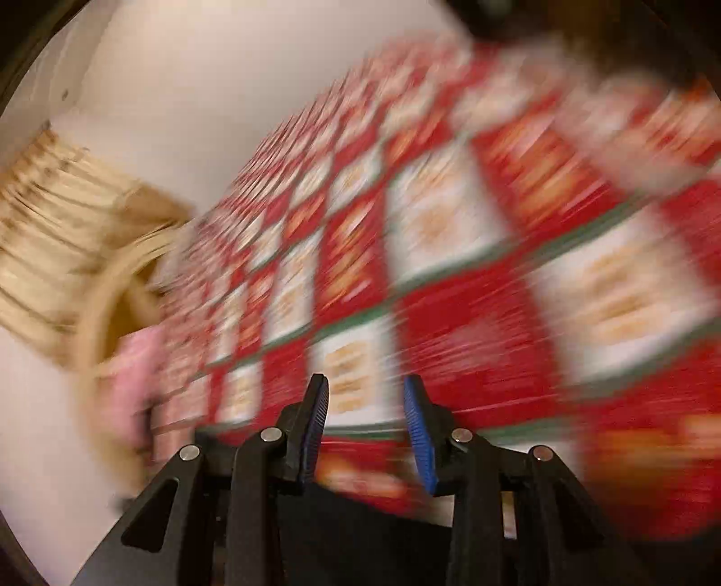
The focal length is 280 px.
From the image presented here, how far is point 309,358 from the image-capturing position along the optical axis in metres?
0.252

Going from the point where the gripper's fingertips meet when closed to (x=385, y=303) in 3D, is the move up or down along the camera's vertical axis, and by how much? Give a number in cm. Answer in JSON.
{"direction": "up", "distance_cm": 4.3}

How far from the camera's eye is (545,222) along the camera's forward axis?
145 mm

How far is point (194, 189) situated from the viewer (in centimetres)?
176.4

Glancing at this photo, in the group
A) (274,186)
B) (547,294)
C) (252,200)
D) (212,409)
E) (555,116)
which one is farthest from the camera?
(252,200)

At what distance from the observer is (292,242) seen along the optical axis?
1.260 feet

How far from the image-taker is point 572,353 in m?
0.110

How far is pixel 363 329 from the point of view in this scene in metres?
0.219

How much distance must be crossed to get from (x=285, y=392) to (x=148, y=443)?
32.03 inches

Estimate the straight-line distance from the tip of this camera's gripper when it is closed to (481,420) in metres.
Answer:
0.067

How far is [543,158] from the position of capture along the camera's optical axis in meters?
0.159

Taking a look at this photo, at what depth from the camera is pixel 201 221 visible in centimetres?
151.9

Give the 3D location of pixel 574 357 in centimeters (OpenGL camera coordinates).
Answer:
(10.8, -2.3, -10.8)

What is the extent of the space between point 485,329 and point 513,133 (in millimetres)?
193

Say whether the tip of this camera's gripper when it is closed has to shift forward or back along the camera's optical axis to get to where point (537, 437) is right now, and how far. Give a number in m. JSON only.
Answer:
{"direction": "back", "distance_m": 0.023}

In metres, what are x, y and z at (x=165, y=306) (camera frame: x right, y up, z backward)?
(-1.129, 0.030, -1.304)

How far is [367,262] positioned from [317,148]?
437 mm

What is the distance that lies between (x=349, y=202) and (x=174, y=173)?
7.063ft

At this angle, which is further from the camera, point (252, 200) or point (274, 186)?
point (252, 200)

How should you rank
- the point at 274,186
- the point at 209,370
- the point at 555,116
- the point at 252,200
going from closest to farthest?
the point at 555,116 < the point at 209,370 < the point at 274,186 < the point at 252,200

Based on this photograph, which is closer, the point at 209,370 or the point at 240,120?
the point at 209,370

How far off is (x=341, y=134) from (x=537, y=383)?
539 mm

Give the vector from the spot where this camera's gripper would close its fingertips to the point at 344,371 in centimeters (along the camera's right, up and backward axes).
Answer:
(-1.4, -1.0, -8.5)

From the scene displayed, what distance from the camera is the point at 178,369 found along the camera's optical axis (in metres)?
0.597

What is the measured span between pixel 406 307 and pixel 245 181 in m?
1.163

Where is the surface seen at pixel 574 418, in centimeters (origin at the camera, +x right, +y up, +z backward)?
(10.2, -5.1, -9.6)
